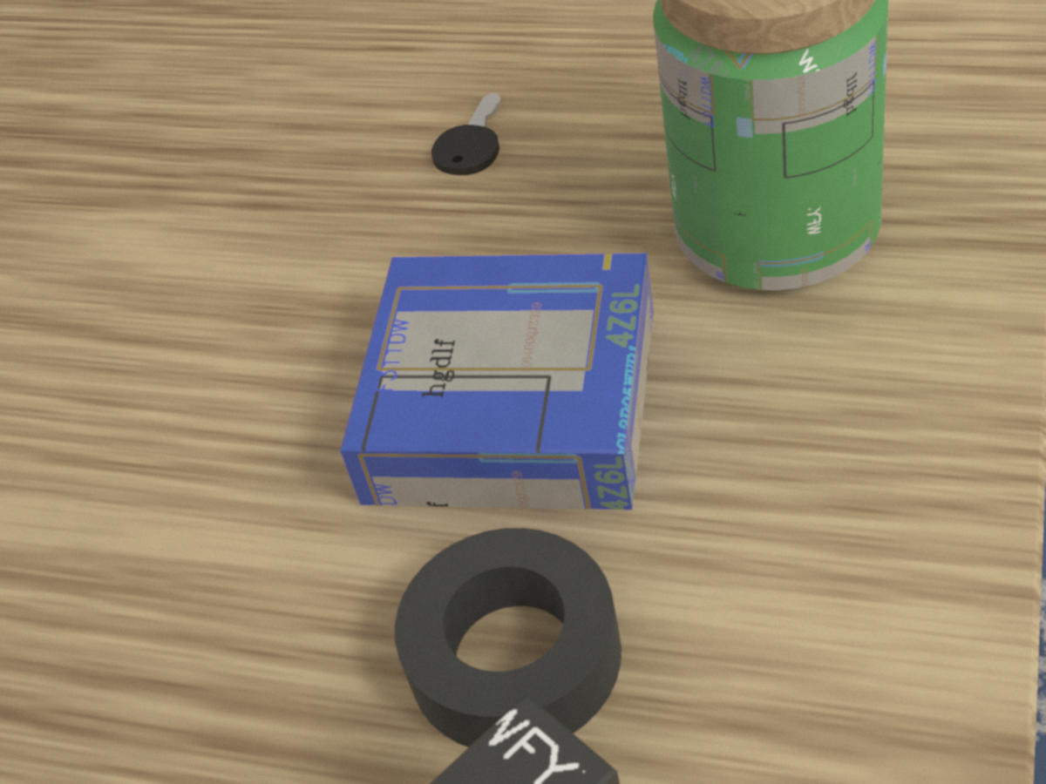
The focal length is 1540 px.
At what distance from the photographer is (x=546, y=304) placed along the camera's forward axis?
46.2 cm

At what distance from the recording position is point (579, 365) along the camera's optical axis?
0.443 m

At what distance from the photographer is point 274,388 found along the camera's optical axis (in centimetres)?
49.3

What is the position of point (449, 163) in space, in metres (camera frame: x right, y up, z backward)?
(-0.026, 0.081, -0.549)

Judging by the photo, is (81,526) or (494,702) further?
(81,526)

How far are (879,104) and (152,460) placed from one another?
0.245 metres

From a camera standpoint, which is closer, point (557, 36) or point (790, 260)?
point (790, 260)

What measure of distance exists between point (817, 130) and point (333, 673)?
0.202 m

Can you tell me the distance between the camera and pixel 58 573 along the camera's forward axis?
0.456 metres

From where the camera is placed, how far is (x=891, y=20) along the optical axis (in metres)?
0.571

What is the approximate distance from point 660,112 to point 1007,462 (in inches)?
7.59

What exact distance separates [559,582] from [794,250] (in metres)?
0.134

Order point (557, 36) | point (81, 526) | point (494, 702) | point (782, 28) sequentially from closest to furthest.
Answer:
point (494, 702)
point (782, 28)
point (81, 526)
point (557, 36)

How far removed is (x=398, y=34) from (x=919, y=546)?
31.0 centimetres

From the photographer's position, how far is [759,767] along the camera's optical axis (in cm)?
38.2

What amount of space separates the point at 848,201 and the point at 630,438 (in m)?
0.100

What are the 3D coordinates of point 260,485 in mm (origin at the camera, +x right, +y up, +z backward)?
(-79, -28, -467)

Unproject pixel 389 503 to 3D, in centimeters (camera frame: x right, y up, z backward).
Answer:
(-3.9, -3.3, -45.3)

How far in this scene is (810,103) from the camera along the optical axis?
427mm

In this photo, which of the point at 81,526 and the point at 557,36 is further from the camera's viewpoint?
the point at 557,36

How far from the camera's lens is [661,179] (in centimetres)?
53.2

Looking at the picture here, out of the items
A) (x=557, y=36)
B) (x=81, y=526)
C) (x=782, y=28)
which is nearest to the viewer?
(x=782, y=28)

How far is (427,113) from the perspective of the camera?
0.576m
